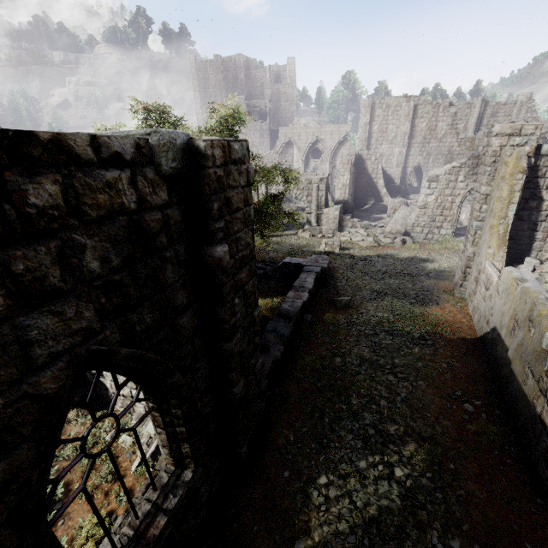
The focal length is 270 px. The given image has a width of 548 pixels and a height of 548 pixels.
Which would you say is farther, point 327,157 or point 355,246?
point 327,157

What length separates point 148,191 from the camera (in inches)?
117

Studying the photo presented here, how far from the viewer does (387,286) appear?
1439 centimetres

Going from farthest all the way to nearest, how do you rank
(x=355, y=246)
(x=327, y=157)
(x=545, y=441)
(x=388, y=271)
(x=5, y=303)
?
(x=327, y=157) → (x=355, y=246) → (x=388, y=271) → (x=545, y=441) → (x=5, y=303)

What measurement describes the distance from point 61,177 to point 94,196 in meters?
0.29

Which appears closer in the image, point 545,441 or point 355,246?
point 545,441

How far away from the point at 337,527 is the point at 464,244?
12.8 m

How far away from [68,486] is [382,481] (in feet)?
21.8

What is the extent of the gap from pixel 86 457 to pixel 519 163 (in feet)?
47.5

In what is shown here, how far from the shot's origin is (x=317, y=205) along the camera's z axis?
2325 centimetres

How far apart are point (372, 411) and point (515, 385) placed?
365 centimetres

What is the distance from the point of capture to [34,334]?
81.5 inches

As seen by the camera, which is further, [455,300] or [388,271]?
[388,271]

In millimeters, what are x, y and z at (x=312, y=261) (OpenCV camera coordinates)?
(2066, -673, 14859)

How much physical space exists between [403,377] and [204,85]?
6413 cm

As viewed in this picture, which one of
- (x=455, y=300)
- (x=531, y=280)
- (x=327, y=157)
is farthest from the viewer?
(x=327, y=157)

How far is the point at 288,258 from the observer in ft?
51.2

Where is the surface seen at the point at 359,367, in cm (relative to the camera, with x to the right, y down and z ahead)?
(277, 305, 892)

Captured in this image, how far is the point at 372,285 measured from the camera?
573 inches

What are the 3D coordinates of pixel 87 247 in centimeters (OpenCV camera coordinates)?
(-163, -23, 239)

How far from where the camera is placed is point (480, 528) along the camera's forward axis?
5.00 m

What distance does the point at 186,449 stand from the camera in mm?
4363

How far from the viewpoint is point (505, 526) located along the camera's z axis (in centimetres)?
502
